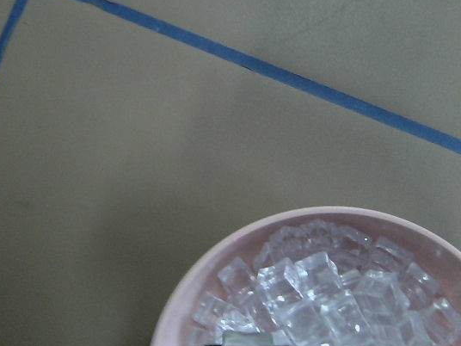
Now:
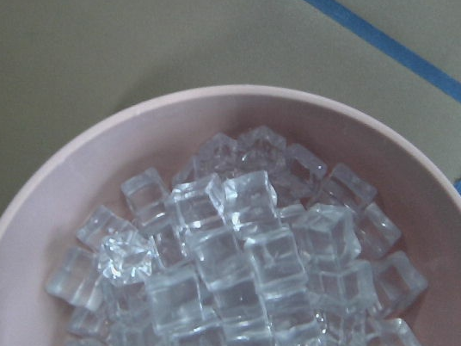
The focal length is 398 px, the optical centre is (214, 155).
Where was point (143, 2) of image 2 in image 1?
[205, 127]
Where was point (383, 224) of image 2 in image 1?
[424, 278]
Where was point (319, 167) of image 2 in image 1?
[365, 239]
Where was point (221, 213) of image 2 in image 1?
[297, 288]
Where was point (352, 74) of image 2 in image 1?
[378, 152]
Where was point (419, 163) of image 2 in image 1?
[438, 243]
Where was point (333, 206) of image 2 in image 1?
[382, 272]
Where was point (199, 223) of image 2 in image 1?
[281, 297]
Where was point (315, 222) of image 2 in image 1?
[370, 288]
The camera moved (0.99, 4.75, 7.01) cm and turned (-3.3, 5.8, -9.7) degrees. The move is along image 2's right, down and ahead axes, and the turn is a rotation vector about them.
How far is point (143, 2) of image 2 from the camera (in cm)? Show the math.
Match in image 1: (205, 127)
Lens distortion: small
Corrected for the turn = (205, 127) rotated by (3.3, -5.8, 9.7) degrees = (171, 99)
Parallax in y = 99 - 2 = 97 px
Pixels from centre = 99 - 155 = -56 px
Depth = (focal length × move down - pixels from centre × move ahead) / parallax = (398 × 4.75 - (-56) × 7.01) / 97 = (1890.5 - (-392.56)) / 97 = 2283.06 / 97 = 23.5 cm
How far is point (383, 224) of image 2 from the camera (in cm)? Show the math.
Match in image 1: (424, 278)
Lens distortion: small
Corrected for the turn = (424, 278) rotated by (3.3, -5.8, 9.7) degrees = (352, 277)
Parallax in y = 277 - 224 = 53 px
Pixels from centre = 277 - 155 = 122 px
Depth = (focal length × move down - pixels from centre × move ahead) / parallax = (398 × 4.75 - 122 × 7.01) / 53 = (1890.5 - 855.22) / 53 = 1035.28 / 53 = 19.5 cm
